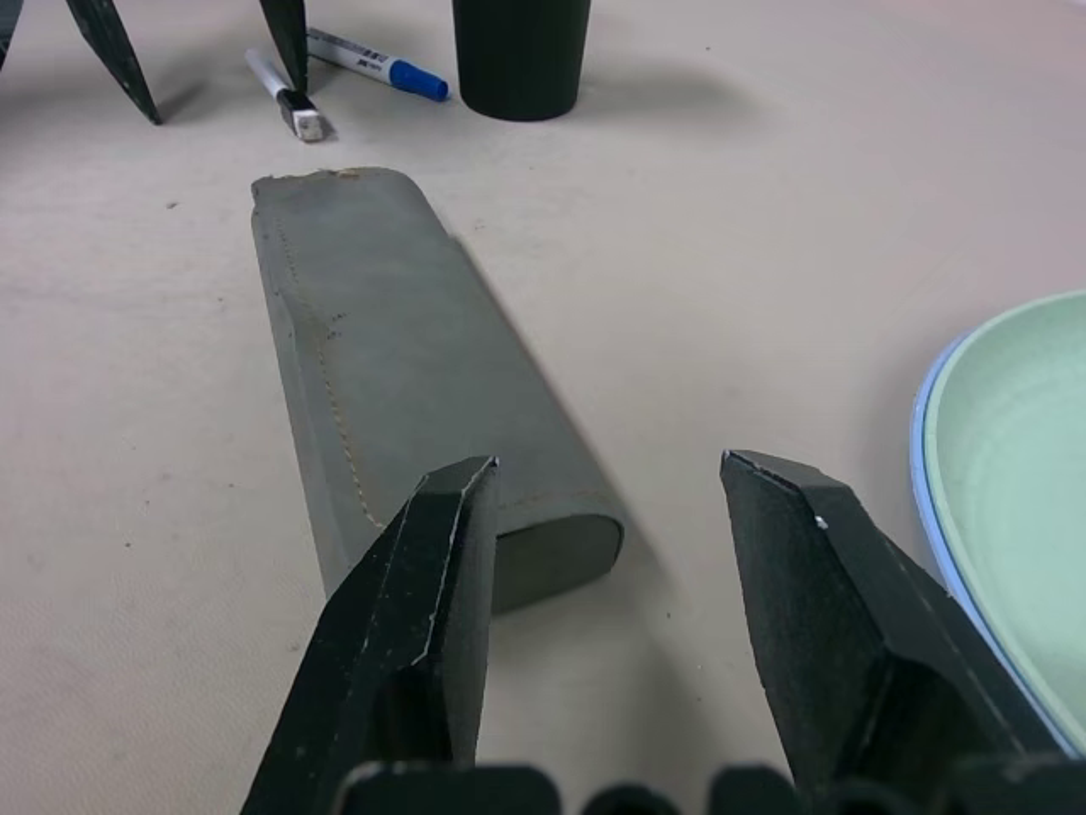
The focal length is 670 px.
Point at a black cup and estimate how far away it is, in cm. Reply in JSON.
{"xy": [518, 46], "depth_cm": 28.4}
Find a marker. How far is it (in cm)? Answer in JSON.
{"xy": [333, 50], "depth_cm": 32.7}
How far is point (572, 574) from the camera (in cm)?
14.0
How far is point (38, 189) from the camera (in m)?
0.238
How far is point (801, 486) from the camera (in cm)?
8.0
